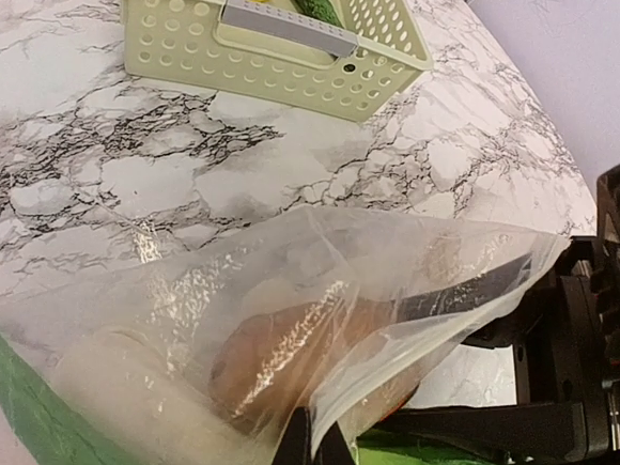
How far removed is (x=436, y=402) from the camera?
0.219 m

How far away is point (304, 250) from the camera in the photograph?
20.4 cm

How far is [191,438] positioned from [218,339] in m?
0.049

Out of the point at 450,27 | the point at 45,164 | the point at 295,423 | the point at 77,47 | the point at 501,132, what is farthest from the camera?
the point at 450,27

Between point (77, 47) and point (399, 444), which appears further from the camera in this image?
point (77, 47)

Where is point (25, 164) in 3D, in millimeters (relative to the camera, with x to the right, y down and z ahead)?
(-169, -41, 165)

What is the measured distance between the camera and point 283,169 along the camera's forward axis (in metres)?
0.239

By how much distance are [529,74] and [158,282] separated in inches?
28.71

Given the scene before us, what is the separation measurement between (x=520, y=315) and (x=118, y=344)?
0.613ft

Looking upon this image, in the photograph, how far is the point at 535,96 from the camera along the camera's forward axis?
536mm

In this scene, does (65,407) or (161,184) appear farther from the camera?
(161,184)

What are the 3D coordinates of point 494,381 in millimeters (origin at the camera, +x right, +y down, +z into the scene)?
(148, 119, 248)

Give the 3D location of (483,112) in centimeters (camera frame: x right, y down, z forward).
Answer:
(21.9, -15.1, 40.2)

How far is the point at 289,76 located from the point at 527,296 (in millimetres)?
196

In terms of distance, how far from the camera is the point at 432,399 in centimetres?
21.9

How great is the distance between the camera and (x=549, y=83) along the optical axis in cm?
54.4

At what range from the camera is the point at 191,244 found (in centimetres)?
19.4

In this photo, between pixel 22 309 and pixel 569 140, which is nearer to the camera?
pixel 22 309

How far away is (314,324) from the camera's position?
16.4 centimetres

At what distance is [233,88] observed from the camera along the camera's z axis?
0.783 ft

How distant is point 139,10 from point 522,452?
270 mm

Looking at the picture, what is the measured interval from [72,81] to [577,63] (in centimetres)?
74.4

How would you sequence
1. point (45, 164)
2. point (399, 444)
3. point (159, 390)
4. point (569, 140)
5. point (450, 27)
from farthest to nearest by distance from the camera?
point (569, 140) > point (450, 27) > point (45, 164) > point (159, 390) > point (399, 444)
